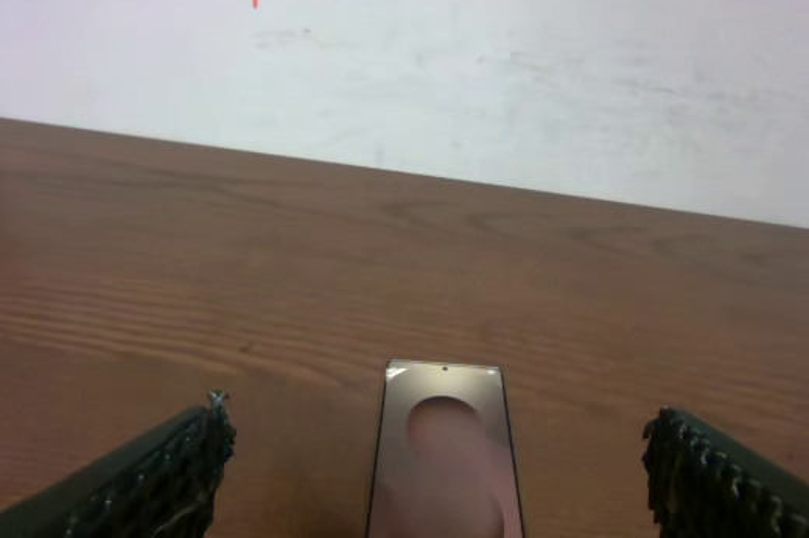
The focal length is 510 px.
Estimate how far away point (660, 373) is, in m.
0.37
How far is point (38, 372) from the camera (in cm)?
29.4
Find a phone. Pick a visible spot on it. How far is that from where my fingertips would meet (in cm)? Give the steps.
Where the fingertips would meet: pixel (433, 437), depth ≈ 9.5 cm
Phone: pixel (444, 489), depth ≈ 26.6 cm
Forward = object depth - fingertip depth = 26.6 - 9.5 = 17.1 cm
Right of the fingertips ≈ 0.4 cm
Down from the fingertips ≈ 8.8 cm
Total distance = √(forward² + right² + down²) = √(17.1² + 0.4² + 8.8²) = 19.2 cm
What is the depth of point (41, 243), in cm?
39.9
